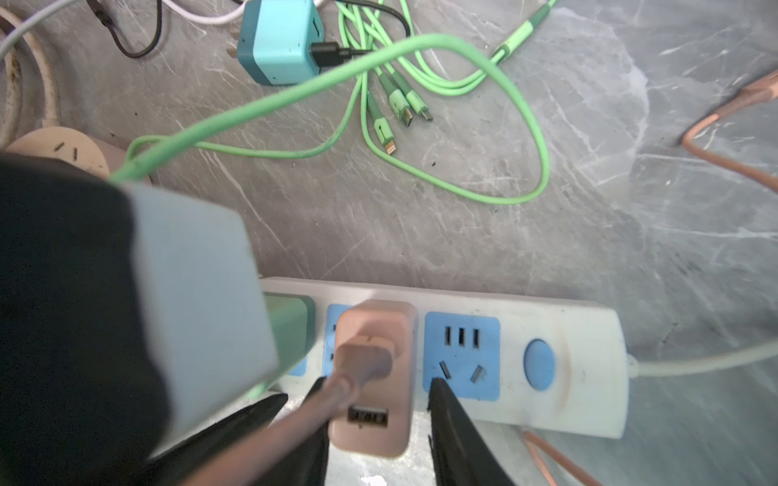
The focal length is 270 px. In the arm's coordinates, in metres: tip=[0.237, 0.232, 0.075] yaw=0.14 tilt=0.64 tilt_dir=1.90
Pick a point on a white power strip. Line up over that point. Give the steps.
White power strip: pixel (579, 403)
Spot straight below the gripper: (376, 390)
Gap right in the image ≈ 0.082 m
Gap up in the image ≈ -0.014 m
Image right, in the arm's axes = (cos(yaw), sin(yaw)) = (cos(0.14), sin(0.14)) = (0.990, 0.140)
Image up, in the arm's axes = (-sin(yaw), cos(yaw)) = (-0.140, 0.990)
Move = gap right · image right + gap up · image up = 0.082 · (0.990, 0.140) + (-0.014) · (-0.140, 0.990) = (0.083, -0.002) m
Target = tip + move = (0.237, 0.232) + (0.083, -0.002) = (0.320, 0.230) m
Length of the move = √(0.083² + (-0.002)²) = 0.083 m
Lined up before the move (within 0.02 m)? 0.083 ≥ 0.02, so no
